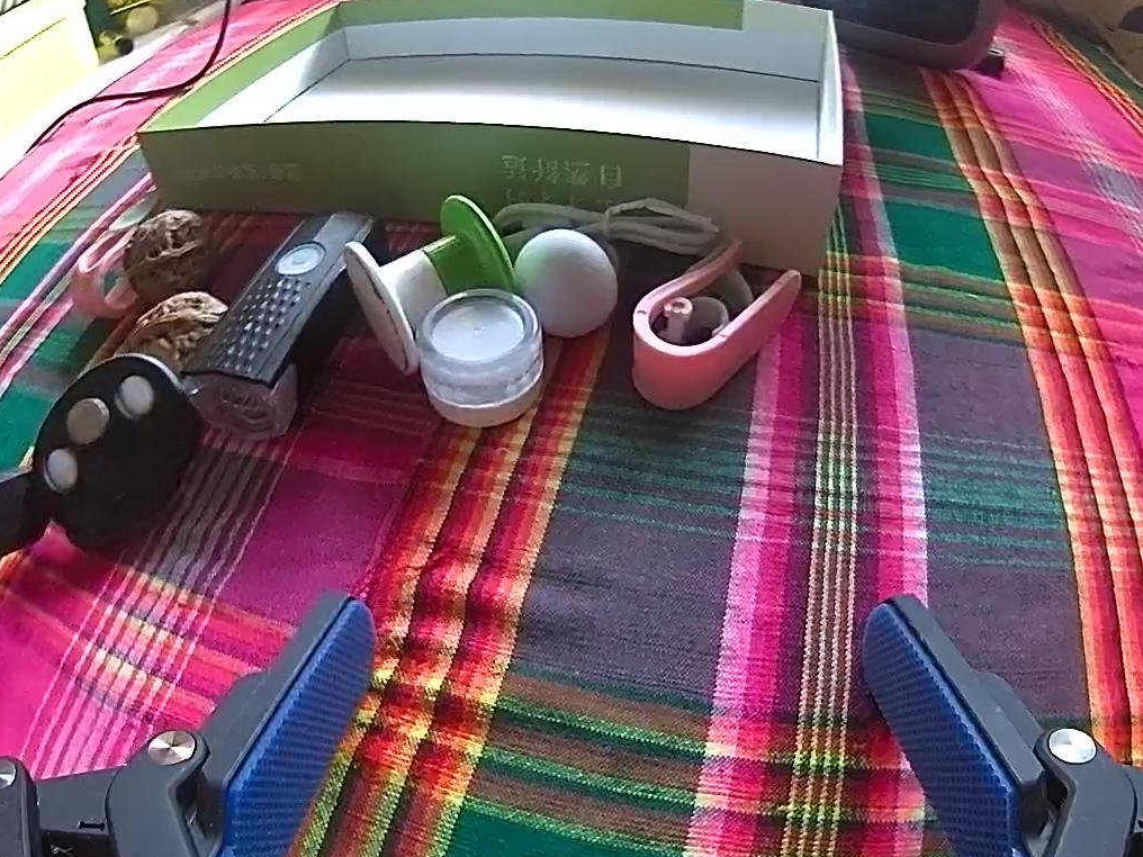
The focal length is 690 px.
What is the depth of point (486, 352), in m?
0.14
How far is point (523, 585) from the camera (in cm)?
12.5
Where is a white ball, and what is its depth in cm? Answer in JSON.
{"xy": [564, 270], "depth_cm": 15.5}
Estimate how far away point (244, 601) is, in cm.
12.1
